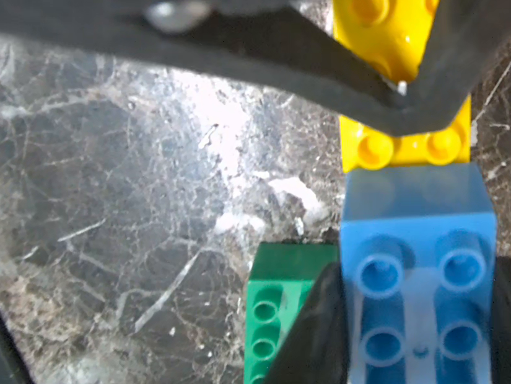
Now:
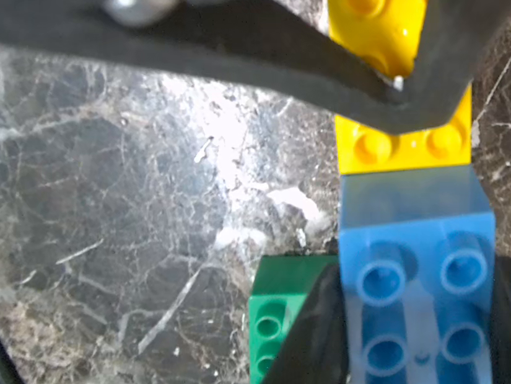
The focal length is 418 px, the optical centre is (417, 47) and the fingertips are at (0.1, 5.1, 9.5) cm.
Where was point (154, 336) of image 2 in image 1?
[151, 316]
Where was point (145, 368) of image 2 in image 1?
[140, 346]
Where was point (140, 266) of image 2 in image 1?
[140, 247]
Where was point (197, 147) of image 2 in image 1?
[202, 133]
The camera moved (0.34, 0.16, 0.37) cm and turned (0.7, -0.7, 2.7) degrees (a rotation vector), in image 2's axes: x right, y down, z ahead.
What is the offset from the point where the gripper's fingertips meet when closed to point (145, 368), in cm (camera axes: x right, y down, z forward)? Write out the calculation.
Match in image 1: (140, 346)
Lens distortion: small
With the camera's turn undone = (140, 346) rotated by (-0.7, 0.7, -2.7) degrees = (159, 364)
Shift in x = 159 - 145 = 14 px
Pixels from centre = 159 - 417 = -258 px
Depth = (focal length · move right - pixels from centre · move ahead) / shift = (418 · 0.34 - (-258) · 0.37) / 14 = (142.12 - (-95.46)) / 14 = 237.58 / 14 = 17.0 cm
Right of the camera ≈ -11.1 cm
Down from the camera ≈ 12.2 cm
From the fingertips = (right, down, depth) - fingertips = (-11.1, 12.2, 17.0) - (0.1, 5.1, 9.5) = (-11.2, 7.1, 7.5) cm
Between the fingers? no
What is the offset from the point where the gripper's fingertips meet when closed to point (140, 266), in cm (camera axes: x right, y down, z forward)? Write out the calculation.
Match in image 1: (140, 247)
Lens distortion: small
With the camera's turn undone = (140, 247) rotated by (-0.7, 0.7, -2.7) degrees = (155, 264)
Shift in x = 155 - 140 = 15 px
Pixels from centre = 155 - 417 = -262 px
Depth = (focal length · move right - pixels from centre · move ahead) / shift = (418 · 0.34 - (-262) · 0.37) / 15 = (142.12 - (-96.94)) / 15 = 239.06 / 15 = 15.9 cm
Right of the camera ≈ -10.6 cm
Down from the camera ≈ 7.8 cm
From the fingertips = (right, down, depth) - fingertips = (-10.6, 7.8, 15.9) - (0.1, 5.1, 9.5) = (-10.7, 2.7, 6.4) cm
Between the fingers? no
